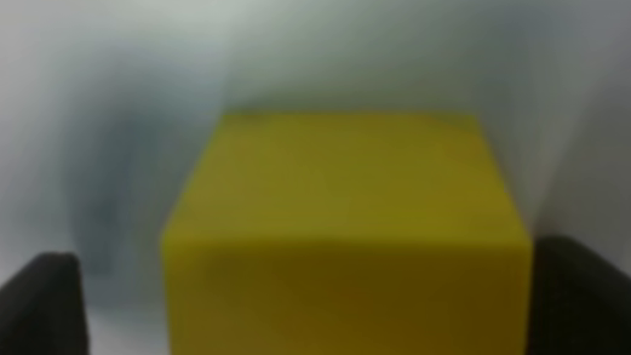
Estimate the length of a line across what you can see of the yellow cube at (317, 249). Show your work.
Real size ~ 4.3 cm
Opposite edges: (162, 249), (531, 249)
Size in the image = 531 - 162 = 369 px
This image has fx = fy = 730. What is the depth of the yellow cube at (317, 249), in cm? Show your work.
Depth = focal length * real size / size in the image = 730 * 4.3 / 369 = 8.5 cm
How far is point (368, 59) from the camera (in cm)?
11.2
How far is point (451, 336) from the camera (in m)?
0.088
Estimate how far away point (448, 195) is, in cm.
9.4
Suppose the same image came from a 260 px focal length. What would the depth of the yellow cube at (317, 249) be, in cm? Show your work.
Depth = focal length * real size / size in the image = 260 * 4.3 / 369 = 3.0 cm
